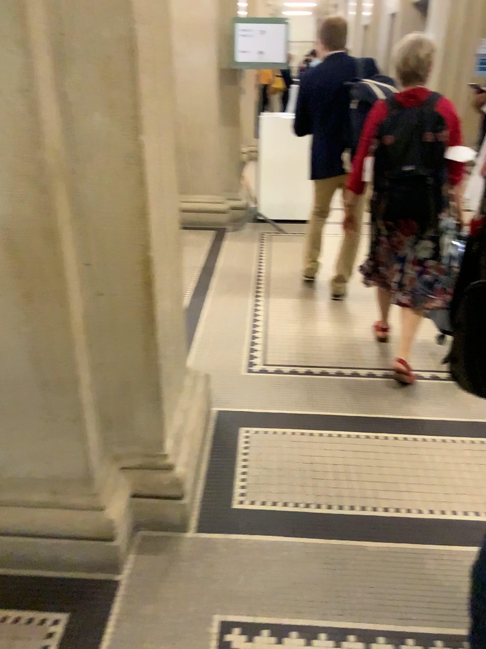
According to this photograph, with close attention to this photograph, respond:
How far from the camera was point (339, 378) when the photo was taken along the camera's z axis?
2.79 metres

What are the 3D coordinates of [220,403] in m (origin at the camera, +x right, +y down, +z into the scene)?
(-0.11, 0.38, 2.57)

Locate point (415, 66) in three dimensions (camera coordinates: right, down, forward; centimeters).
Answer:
(76, -114, 239)

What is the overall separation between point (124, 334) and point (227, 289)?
2.26 metres

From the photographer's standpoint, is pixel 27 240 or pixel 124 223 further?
pixel 124 223

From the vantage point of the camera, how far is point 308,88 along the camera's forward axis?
331 cm

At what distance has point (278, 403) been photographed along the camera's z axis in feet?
8.43

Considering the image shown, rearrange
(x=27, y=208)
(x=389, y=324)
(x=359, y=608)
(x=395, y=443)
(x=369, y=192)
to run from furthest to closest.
(x=389, y=324) > (x=369, y=192) > (x=395, y=443) > (x=359, y=608) > (x=27, y=208)

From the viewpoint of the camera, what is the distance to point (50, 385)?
1519mm

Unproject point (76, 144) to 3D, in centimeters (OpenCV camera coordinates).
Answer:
(-44, -47, 141)

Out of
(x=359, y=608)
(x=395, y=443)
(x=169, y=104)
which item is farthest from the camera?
(x=395, y=443)

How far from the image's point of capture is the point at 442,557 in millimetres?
1766

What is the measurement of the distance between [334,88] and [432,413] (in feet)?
6.41

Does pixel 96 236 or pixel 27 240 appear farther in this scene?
pixel 96 236

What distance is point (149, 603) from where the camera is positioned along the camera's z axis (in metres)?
1.61

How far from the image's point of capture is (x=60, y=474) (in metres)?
1.66

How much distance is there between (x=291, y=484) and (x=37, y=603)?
0.95 metres

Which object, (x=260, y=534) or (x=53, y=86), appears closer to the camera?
(x=53, y=86)

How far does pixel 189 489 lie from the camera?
79.0 inches

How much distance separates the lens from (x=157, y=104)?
1.61 metres

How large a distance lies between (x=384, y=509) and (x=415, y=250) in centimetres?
121

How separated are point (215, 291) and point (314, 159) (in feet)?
3.67

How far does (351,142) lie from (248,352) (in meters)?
1.37
